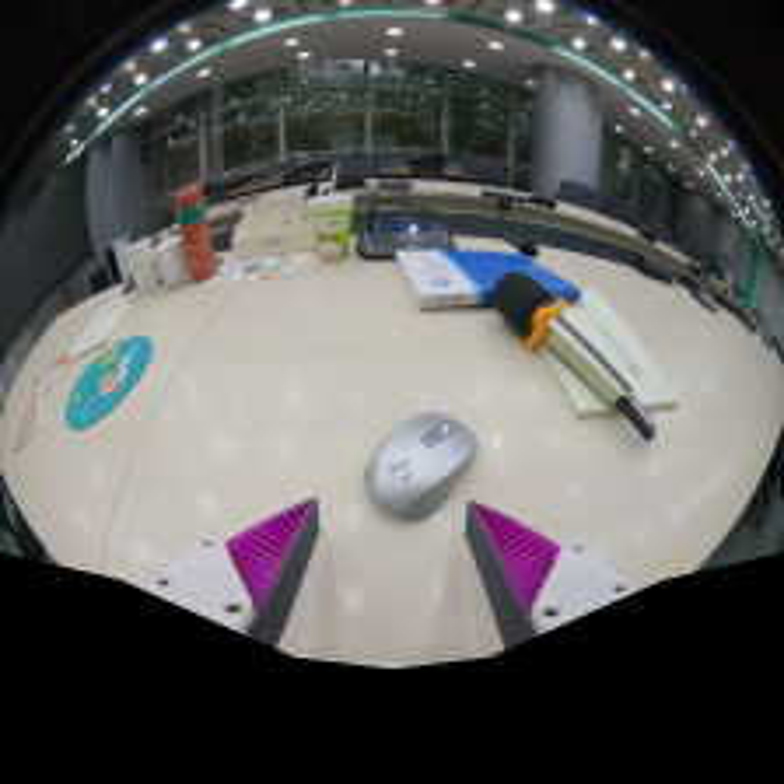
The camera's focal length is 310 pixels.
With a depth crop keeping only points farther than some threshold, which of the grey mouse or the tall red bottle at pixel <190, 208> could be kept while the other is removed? the tall red bottle
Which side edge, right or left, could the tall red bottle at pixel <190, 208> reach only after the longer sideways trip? right
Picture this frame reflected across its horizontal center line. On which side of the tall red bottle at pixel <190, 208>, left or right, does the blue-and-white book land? right
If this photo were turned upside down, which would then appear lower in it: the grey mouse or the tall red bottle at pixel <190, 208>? the tall red bottle
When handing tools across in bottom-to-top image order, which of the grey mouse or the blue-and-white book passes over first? the grey mouse
